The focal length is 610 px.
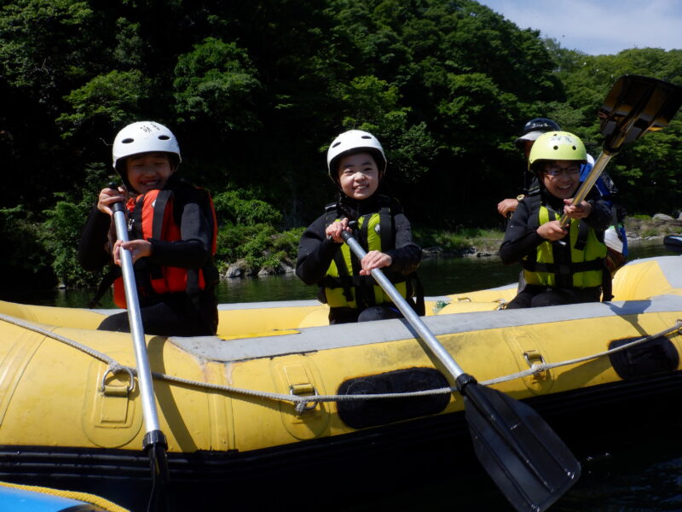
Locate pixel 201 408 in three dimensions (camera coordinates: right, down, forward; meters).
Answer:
(-0.49, 0.54, 2.14)

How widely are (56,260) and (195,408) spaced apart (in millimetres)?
14525

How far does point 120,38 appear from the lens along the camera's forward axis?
1834 centimetres

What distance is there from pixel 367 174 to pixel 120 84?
52.4 ft

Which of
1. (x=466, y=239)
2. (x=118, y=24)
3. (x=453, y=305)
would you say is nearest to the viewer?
(x=453, y=305)

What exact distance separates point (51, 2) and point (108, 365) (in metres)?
18.9

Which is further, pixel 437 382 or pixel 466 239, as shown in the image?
pixel 466 239

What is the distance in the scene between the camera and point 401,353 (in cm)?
257

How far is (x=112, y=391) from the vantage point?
2.09 meters

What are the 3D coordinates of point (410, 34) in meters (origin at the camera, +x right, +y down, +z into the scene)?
(3.50, -11.16, 30.59)

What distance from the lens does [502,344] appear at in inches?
110

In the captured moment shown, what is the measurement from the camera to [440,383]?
8.38 ft

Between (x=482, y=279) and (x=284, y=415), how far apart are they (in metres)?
9.88

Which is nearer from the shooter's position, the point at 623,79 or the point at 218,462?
the point at 218,462

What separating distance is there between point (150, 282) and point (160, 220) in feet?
0.93

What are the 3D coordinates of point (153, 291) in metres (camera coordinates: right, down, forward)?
(-0.86, 0.16, 2.79)

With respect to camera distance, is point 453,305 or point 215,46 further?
point 215,46

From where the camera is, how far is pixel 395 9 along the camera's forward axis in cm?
3216

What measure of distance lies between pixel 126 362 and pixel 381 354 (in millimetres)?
1003

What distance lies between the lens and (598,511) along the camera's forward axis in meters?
2.49

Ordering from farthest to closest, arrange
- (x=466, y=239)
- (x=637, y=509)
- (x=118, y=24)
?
(x=466, y=239) > (x=118, y=24) > (x=637, y=509)

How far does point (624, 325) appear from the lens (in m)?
3.16

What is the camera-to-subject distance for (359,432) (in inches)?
93.8
